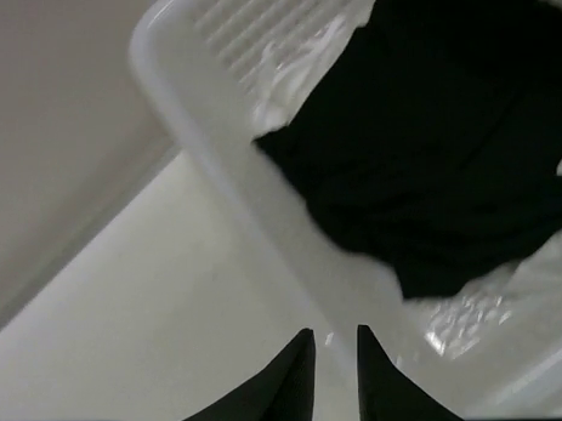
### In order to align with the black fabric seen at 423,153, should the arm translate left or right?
right

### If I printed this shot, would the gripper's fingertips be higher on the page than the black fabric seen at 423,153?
no

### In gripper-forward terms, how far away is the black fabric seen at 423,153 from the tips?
approx. 0.19m

